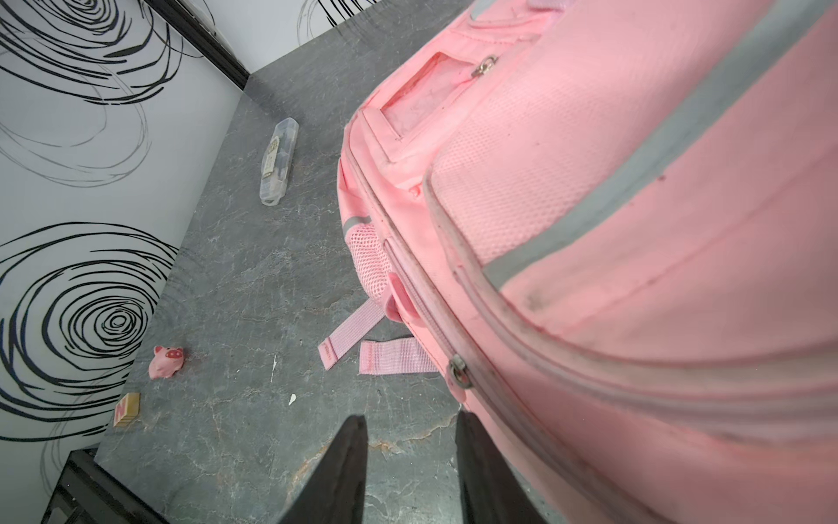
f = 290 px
Check whether the pink pig toy lies right of the TCP.
A: Yes B: No
B
From the tips of the fingers, how far forward along the approach axis is the pink pig toy?
A: 0.221 m B: 0.107 m C: 0.154 m D: 0.074 m
A
